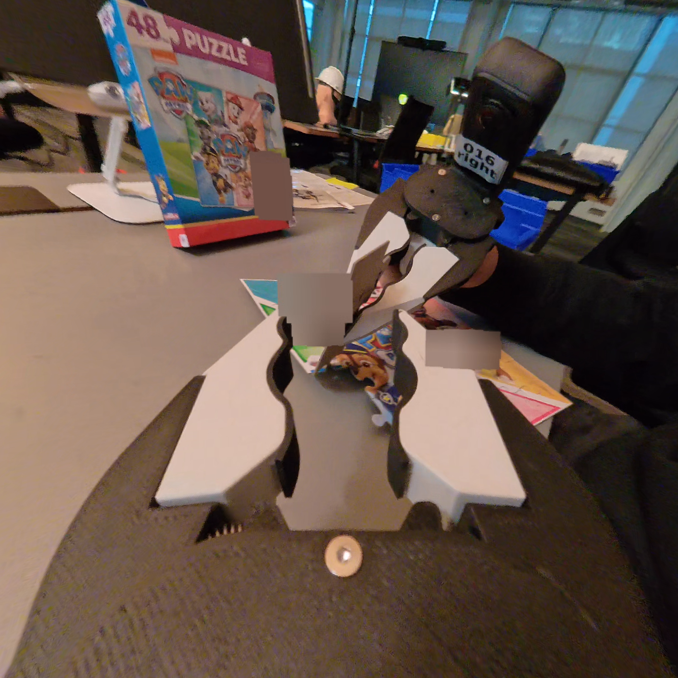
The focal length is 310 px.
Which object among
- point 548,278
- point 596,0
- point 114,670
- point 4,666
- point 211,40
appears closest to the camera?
point 114,670

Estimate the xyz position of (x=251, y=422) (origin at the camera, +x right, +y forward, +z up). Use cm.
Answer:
(-2.2, 7.9, -2.1)

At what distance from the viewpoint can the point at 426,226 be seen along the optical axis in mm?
230

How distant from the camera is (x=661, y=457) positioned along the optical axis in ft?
0.715

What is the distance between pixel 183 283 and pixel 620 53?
760.3 cm

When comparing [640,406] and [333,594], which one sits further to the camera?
[640,406]

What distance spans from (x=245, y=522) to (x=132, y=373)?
0.202 m

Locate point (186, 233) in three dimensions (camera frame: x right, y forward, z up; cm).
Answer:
(-17.3, 36.4, 12.0)

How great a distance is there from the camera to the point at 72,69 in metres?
0.316

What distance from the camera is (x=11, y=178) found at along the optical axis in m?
0.467

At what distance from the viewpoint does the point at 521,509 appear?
0.059m

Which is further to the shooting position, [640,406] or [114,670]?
[640,406]

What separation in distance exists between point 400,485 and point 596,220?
651.2 cm

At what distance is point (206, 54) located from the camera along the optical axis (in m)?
0.347

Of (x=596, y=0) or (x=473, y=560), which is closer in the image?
(x=473, y=560)

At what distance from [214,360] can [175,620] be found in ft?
0.723

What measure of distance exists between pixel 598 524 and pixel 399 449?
0.129 ft

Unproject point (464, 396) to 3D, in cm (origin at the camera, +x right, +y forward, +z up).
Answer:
(3.5, 8.5, -1.6)

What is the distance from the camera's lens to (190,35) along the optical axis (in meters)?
0.332

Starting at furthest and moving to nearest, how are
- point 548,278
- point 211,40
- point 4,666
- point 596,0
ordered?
1. point 596,0
2. point 211,40
3. point 548,278
4. point 4,666

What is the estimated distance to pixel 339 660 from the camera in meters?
0.040

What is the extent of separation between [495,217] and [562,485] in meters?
0.211

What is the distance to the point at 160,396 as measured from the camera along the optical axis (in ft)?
0.700
